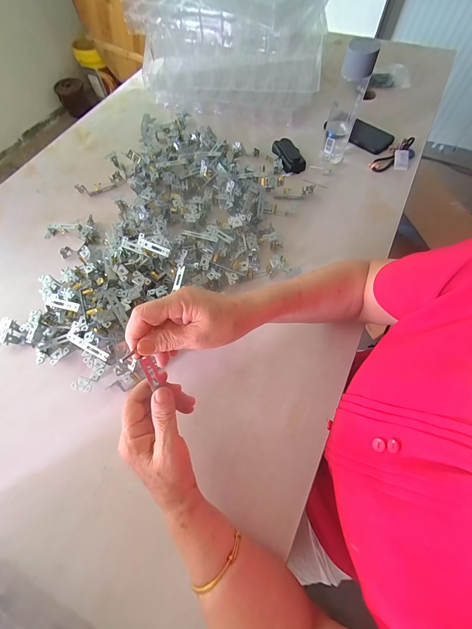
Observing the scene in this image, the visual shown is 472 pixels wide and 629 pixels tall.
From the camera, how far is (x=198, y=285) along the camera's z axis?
1.497 ft

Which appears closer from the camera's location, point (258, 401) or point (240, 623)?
point (240, 623)

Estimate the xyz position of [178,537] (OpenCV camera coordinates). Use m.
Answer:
(-0.060, 0.232, 0.265)

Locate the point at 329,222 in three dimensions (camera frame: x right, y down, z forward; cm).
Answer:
(20.1, -19.9, 55.1)

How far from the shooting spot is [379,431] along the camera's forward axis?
0.846ft

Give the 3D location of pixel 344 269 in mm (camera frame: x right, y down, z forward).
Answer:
(155, -65, 367)

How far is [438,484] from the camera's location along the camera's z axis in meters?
0.192

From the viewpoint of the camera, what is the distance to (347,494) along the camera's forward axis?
255 mm

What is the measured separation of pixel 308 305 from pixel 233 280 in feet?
0.550

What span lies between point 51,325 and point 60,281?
4.04 inches

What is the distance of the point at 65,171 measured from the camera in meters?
0.641

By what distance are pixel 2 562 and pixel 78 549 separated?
0.313ft

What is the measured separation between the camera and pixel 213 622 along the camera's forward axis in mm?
249

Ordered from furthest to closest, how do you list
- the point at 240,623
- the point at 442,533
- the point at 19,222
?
the point at 19,222 → the point at 240,623 → the point at 442,533

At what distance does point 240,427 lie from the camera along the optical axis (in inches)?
14.94

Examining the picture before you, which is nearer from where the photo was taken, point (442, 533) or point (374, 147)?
point (442, 533)

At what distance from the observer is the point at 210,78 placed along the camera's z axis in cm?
65.2

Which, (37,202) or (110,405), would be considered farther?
(37,202)

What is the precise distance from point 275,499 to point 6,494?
0.382 m

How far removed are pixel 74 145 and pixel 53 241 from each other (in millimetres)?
323

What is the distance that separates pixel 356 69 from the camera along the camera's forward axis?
0.453m

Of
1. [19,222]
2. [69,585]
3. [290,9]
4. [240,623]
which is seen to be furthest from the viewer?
[19,222]

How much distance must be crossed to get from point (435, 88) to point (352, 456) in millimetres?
1060
